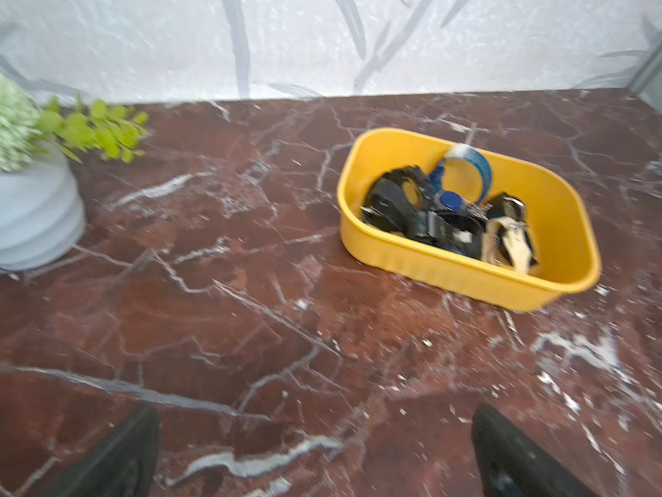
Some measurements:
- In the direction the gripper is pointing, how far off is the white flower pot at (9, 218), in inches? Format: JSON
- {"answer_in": 6.7}
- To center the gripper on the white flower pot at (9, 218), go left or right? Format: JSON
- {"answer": "left"}
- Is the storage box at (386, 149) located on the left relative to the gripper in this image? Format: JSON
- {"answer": false}
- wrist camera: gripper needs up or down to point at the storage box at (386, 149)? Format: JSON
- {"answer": "up"}
